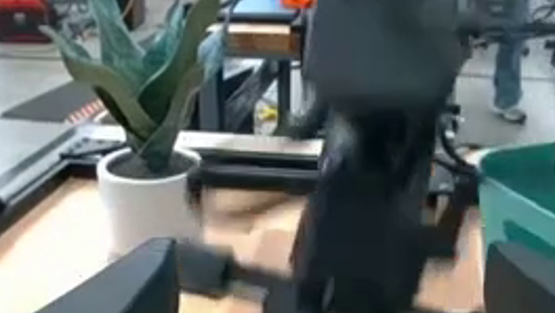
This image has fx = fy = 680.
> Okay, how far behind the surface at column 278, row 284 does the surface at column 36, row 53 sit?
~4841 mm.
